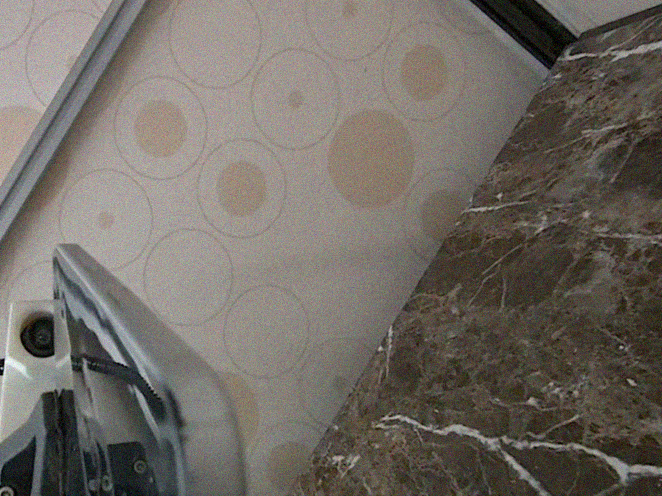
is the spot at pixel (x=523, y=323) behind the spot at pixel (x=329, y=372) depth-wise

No.

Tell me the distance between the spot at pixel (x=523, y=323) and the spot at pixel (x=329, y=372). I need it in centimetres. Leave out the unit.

25.7

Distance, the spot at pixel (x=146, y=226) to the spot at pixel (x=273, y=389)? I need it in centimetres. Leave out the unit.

23.3

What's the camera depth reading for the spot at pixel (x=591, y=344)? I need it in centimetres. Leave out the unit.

48.7

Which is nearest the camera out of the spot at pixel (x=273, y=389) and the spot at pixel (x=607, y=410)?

spot at pixel (x=607, y=410)

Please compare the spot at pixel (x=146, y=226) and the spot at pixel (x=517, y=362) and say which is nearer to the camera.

spot at pixel (x=517, y=362)

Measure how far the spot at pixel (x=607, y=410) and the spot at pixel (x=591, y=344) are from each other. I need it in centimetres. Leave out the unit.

5.4

